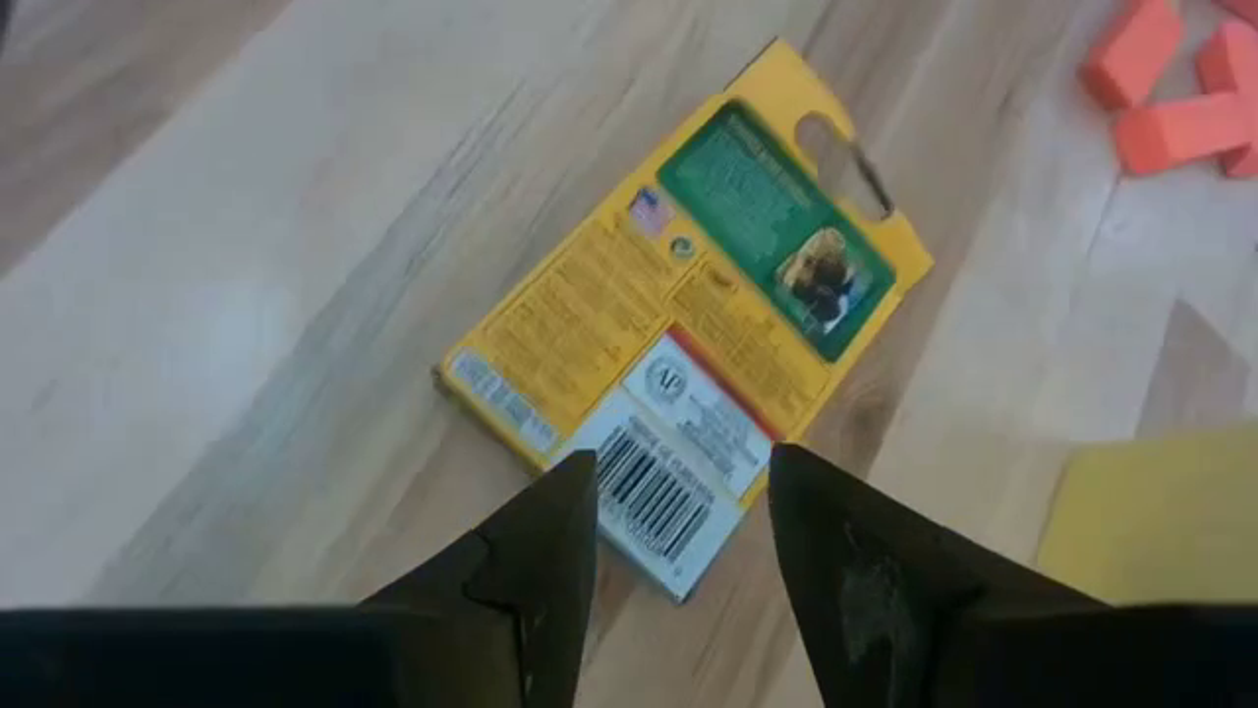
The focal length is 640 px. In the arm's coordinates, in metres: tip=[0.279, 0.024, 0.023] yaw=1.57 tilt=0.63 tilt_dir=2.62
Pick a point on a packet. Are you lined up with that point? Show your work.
Packet: at (686, 354)
Spot straight below the gripper: (636, 474)
Error right in the picture ≈ 0.012 m
Error up in the picture ≈ 0.026 m
Picture right, in the arm's axes = (cos(yaw), sin(yaw)) = (cos(1.57), sin(1.57)) = (0.001, 1.000)
Picture up, in the arm's axes = (-sin(yaw), cos(yaw)) = (-1.000, 0.001)
Move = error right × picture right + error up × picture up = 0.012 × (0.001, 1.000) + 0.026 × (-1.000, 0.001) = (-0.026, 0.012) m
New position = tip + move = (0.279, 0.024) + (-0.026, 0.012) = (0.253, 0.036) m
Distance to move = √((-0.026)² + 0.012²) = 0.029 m
Lined up (within 0.02 m)? 0.029 ≥ 0.02, so no
